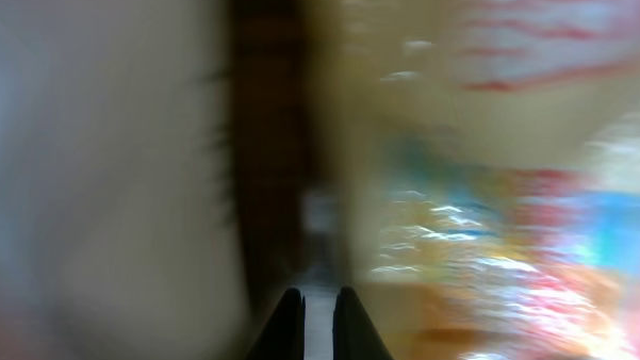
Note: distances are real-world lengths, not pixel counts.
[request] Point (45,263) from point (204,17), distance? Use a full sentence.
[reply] The distance from point (45,263) to point (204,17) is 10.3 centimetres.
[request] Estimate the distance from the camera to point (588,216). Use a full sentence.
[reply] The distance from the camera to point (588,216) is 9.9 centimetres.
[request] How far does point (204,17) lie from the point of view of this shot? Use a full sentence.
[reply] The depth of point (204,17) is 8.8 centimetres.
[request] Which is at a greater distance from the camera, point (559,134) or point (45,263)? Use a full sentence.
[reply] Given point (559,134) and point (45,263), the farther one from the lens is point (45,263).
